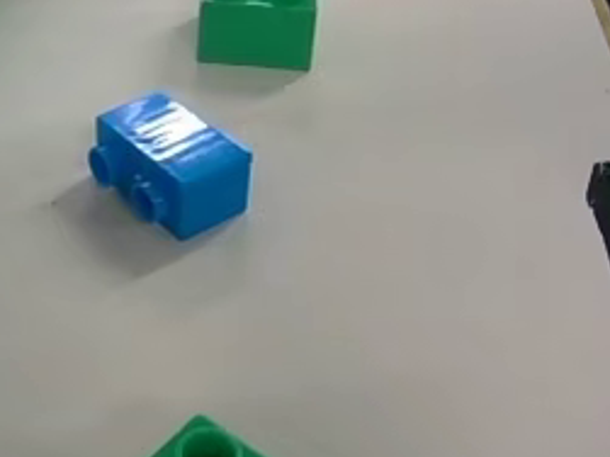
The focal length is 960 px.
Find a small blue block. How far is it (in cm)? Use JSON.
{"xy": [173, 166], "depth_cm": 19.9}
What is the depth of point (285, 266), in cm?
20.4
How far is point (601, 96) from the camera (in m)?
0.264
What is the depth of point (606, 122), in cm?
25.3
